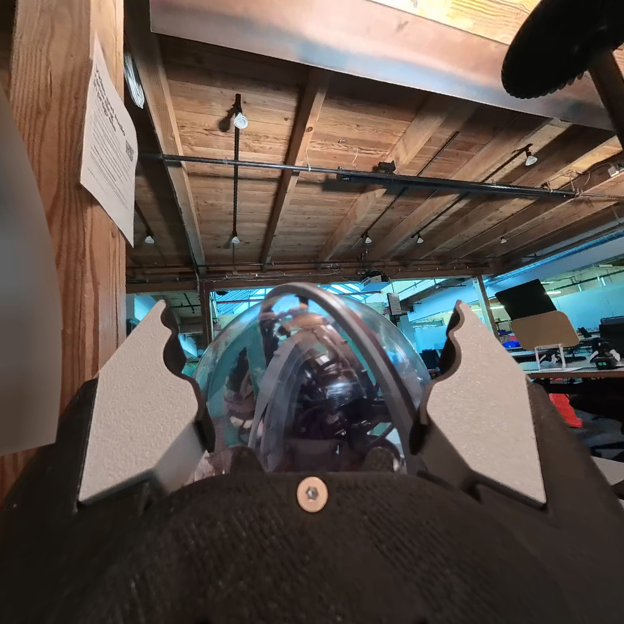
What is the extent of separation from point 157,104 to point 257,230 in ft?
8.41

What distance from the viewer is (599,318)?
4.91 metres

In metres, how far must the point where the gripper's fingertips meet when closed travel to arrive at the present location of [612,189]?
7.04

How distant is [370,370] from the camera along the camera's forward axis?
13.3cm

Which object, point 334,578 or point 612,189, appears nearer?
point 334,578

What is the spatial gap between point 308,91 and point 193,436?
2.93 meters

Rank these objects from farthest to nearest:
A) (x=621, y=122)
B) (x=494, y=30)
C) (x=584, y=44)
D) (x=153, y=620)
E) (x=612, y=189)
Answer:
1. (x=612, y=189)
2. (x=494, y=30)
3. (x=584, y=44)
4. (x=621, y=122)
5. (x=153, y=620)

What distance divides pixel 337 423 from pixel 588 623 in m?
0.10

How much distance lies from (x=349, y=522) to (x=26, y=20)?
3.917ft

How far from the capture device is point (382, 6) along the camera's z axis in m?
1.43

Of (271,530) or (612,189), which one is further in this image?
(612,189)

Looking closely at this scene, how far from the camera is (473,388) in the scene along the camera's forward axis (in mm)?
76

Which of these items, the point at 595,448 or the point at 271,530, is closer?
the point at 271,530

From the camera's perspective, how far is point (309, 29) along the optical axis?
1216 millimetres

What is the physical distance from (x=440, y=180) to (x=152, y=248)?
4528mm

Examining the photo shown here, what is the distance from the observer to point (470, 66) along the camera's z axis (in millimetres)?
1768

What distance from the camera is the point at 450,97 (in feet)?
7.95

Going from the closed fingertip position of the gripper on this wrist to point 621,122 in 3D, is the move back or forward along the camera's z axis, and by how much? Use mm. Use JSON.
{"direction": "forward", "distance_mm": 562}

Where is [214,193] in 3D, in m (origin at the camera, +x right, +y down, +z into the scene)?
(-1.301, -1.574, 3.487)

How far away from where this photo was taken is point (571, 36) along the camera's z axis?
77.0 cm

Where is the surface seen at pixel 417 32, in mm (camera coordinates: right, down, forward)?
(635, -1679, 1572)

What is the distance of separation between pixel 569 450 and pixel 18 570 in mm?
110

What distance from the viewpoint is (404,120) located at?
2809mm

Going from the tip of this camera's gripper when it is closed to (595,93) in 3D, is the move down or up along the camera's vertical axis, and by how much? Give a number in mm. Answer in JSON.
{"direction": "up", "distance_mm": 1638}

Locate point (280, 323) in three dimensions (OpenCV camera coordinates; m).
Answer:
(-0.019, 0.007, 0.161)

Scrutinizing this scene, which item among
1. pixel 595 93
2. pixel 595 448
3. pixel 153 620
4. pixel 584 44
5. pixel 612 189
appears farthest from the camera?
pixel 612 189

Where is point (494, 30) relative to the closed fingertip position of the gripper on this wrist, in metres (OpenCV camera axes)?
(1.136, -1.742, 1.480)
